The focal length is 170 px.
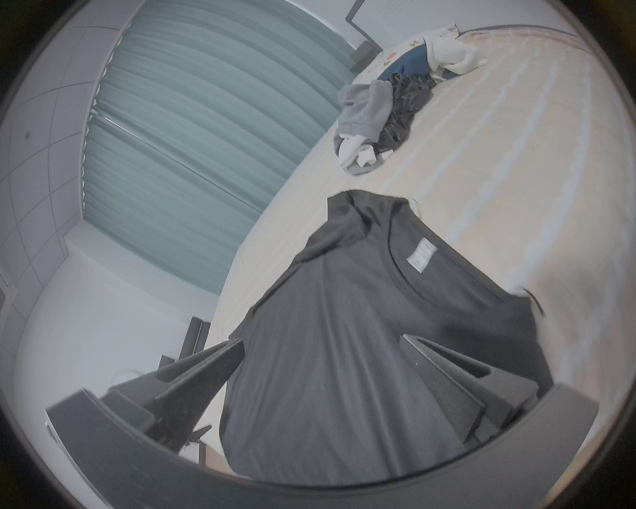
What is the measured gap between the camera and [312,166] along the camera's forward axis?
30.06 inches

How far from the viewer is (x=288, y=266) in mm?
421

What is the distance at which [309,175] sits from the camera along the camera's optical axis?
2.381ft

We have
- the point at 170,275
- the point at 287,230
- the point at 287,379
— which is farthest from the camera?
the point at 170,275

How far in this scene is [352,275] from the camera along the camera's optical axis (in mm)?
233

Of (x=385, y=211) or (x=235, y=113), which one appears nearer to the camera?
(x=385, y=211)

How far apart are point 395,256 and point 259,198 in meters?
1.692

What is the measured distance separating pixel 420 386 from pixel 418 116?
0.468m

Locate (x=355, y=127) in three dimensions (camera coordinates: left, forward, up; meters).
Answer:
(-0.070, 0.273, 0.237)

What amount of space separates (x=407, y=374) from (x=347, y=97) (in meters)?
0.483

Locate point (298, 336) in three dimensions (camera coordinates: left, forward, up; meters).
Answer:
(0.031, 0.257, -0.130)

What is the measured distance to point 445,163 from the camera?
0.611 ft

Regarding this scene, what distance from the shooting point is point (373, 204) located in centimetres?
25.1

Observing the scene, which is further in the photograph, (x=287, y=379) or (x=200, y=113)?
(x=200, y=113)

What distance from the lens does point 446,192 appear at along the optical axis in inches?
6.75

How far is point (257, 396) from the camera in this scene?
0.253 meters

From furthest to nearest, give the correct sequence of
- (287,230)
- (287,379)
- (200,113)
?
(200,113), (287,230), (287,379)

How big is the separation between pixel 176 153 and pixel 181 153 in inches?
2.48

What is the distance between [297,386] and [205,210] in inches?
76.47

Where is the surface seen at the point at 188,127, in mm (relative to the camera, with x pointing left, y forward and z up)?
(1143, 1065, 1121)

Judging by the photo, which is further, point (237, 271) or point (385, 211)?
point (237, 271)

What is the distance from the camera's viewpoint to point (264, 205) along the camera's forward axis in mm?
1694
